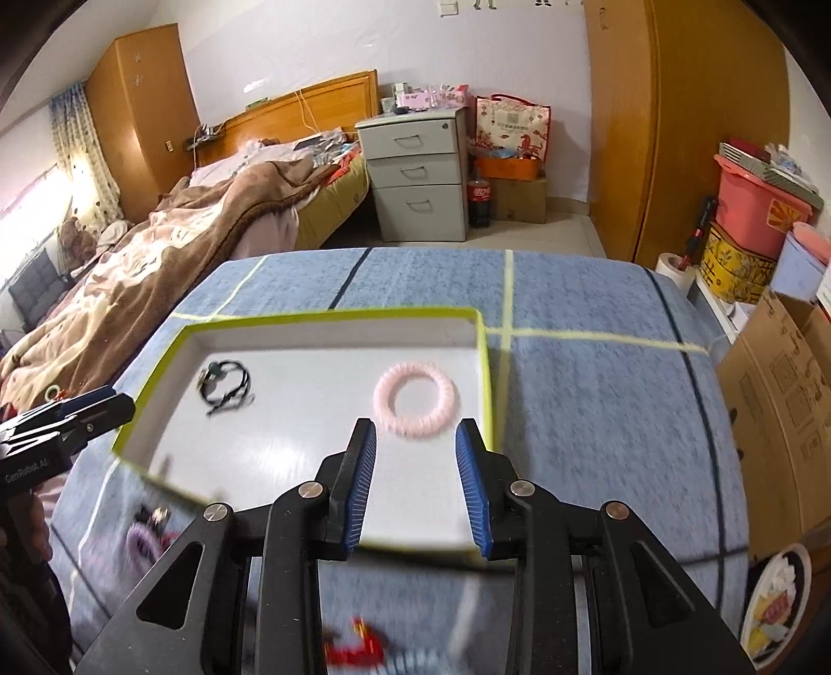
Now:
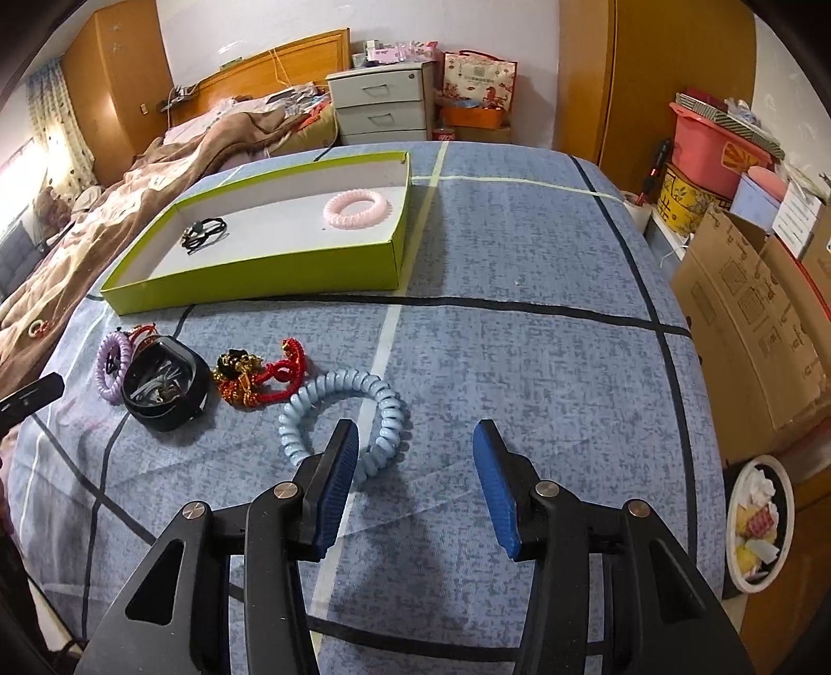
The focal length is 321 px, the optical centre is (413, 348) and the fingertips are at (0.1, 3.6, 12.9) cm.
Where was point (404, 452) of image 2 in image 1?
out of view
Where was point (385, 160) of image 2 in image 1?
[448, 317]
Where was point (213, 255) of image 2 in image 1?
[239, 430]
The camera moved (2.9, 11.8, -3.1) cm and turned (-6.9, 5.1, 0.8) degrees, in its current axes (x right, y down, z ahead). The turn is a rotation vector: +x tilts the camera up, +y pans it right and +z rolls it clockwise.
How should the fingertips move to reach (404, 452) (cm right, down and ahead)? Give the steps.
Same point in image 1: out of view, so can't triangulate
Depth ≈ 12.5 cm
Right of the camera ≈ -0.3 cm
Down from the camera ≈ 4.2 cm
From the fingertips = (right, down, depth) − fingertips = (-0.3, 4.2, 12.5) − (0.1, 3.6, 12.9) = (-0.4, 0.6, -0.4) cm
Is that point where the fingertips would close? yes
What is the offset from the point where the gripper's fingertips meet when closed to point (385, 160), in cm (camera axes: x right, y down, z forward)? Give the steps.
Same point in image 1: (448, 317)
Lens distortion: too large to triangulate
Depth ≈ 24.8 cm
Right of the camera ≈ -2.4 cm
Down from the camera ≈ -16.7 cm
From the fingertips = (right, down, depth) − fingertips = (-2.4, -16.7, 24.8) − (0.1, 3.6, 12.9) = (-2.5, -20.3, 11.9) cm
Is that point where the fingertips would close? no
